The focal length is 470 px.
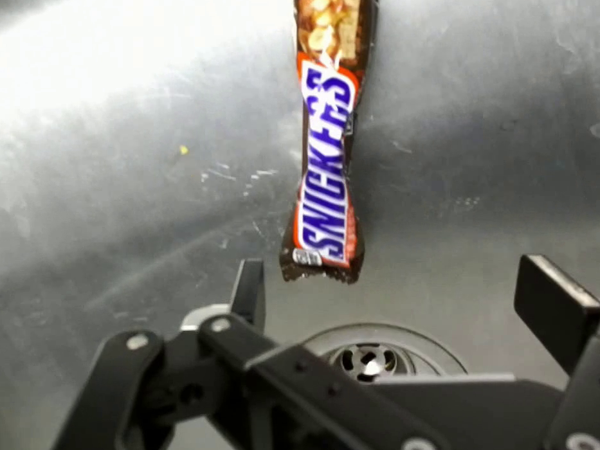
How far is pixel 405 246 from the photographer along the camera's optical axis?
0.719 feet

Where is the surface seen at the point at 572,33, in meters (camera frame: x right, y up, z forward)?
(0.106, 0.075, 0.182)

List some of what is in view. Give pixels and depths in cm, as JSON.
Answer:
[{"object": "drain", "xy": [368, 359], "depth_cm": 24.5}, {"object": "brown packet", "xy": [327, 157], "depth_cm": 17.7}]

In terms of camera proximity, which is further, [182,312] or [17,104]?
[182,312]

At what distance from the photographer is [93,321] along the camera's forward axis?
0.806ft

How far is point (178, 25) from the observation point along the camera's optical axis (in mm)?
194

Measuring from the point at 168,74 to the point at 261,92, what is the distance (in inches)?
1.59

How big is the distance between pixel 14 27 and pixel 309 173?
141 millimetres

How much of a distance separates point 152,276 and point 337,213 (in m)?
0.106

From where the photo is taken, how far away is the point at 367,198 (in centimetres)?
21.3

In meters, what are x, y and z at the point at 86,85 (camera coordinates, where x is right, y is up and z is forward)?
(-0.093, 0.061, 0.205)

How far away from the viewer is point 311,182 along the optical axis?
0.182 m

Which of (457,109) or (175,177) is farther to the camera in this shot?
(175,177)

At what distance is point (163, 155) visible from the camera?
0.214m

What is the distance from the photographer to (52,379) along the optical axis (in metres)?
0.255

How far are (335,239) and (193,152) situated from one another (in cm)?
7.7

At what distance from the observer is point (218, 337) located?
106 mm

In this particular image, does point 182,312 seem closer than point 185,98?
No
